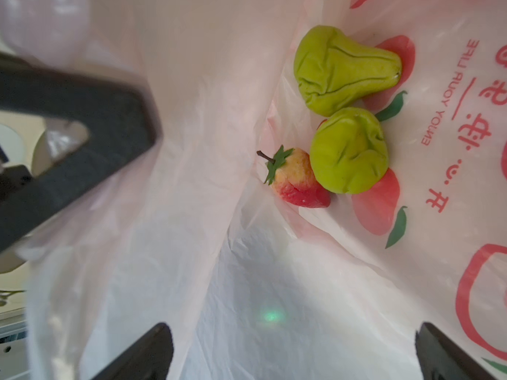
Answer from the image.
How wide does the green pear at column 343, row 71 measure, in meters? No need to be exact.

approximately 0.07 m

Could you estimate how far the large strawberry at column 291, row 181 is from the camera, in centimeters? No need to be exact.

approximately 23 cm

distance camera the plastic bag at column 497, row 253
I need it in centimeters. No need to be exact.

approximately 15 cm

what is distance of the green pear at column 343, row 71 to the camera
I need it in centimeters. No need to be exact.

approximately 19 cm

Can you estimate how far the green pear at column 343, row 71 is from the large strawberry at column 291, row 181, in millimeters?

approximately 94 mm

